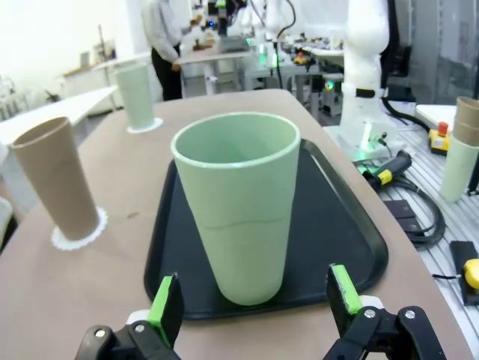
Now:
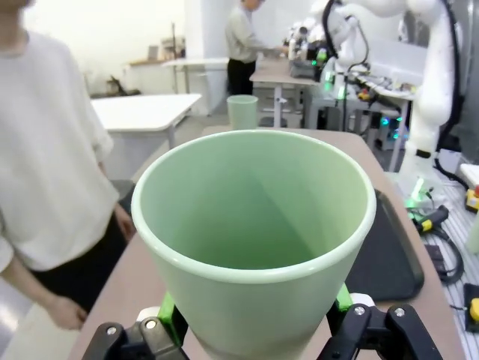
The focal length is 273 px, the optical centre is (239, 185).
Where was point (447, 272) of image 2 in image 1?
[425, 231]
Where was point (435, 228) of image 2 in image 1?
[398, 179]
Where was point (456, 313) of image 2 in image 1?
[446, 285]
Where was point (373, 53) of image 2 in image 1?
[303, 15]
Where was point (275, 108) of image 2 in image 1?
[207, 89]
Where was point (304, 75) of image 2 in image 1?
[232, 48]
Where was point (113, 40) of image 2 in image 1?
[45, 55]
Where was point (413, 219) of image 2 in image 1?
[366, 172]
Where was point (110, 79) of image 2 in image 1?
[47, 96]
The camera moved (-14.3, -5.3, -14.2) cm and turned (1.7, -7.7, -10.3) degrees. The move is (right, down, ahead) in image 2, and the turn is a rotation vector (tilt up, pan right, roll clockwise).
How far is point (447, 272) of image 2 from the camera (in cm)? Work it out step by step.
In image 1: (425, 231)
Lens distortion: too large to triangulate
Depth by eye ≈ 53.9 cm
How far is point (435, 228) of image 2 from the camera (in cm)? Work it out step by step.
In image 1: (398, 179)
Lens distortion: too large to triangulate
Depth by eye ≈ 69.5 cm
